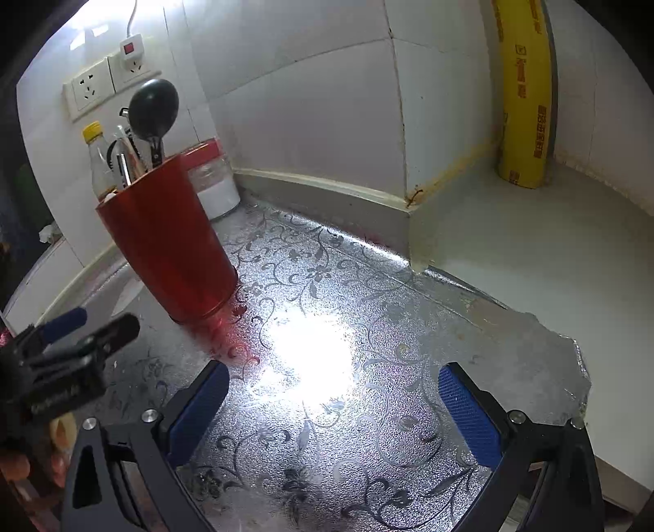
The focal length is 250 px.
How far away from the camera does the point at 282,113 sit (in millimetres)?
229

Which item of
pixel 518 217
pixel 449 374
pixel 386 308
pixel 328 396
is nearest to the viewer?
pixel 449 374

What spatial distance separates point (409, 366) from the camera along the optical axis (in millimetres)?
152

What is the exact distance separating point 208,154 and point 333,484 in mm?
421

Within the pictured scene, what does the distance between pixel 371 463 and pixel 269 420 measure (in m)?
0.069

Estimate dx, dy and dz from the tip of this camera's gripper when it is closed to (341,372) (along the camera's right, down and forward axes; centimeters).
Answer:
(0.6, 2.0, 2.9)

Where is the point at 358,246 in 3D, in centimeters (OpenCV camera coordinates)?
(2.9, -3.9, 25.3)

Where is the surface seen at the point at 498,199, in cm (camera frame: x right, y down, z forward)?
(24.4, -12.6, 29.2)

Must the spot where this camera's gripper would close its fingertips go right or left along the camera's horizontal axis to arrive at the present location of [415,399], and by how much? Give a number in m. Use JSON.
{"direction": "right", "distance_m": 0.050}

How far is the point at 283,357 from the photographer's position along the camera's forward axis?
0.578 feet

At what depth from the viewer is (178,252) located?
176 millimetres

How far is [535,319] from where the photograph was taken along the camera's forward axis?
0.496 ft

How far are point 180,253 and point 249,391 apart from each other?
12.1 cm

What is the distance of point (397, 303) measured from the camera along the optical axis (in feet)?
0.630

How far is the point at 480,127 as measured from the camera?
0.813 ft

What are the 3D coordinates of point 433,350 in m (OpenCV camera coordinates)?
(0.069, 0.043, 0.155)

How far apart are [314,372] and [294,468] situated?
0.067 meters

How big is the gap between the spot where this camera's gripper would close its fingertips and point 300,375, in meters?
0.046

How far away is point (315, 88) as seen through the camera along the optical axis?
17.7 cm

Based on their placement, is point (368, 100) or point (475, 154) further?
point (475, 154)

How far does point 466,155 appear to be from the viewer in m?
0.253

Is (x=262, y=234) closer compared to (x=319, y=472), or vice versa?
(x=319, y=472)

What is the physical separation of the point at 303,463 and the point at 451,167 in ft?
1.002

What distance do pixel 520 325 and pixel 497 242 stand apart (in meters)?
0.118

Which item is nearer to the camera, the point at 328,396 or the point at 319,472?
the point at 319,472

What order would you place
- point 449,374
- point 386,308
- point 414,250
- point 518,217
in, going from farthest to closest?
point 518,217 → point 414,250 → point 386,308 → point 449,374

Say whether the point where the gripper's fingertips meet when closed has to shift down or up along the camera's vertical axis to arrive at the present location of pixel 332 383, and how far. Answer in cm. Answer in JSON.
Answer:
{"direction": "down", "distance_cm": 2.6}
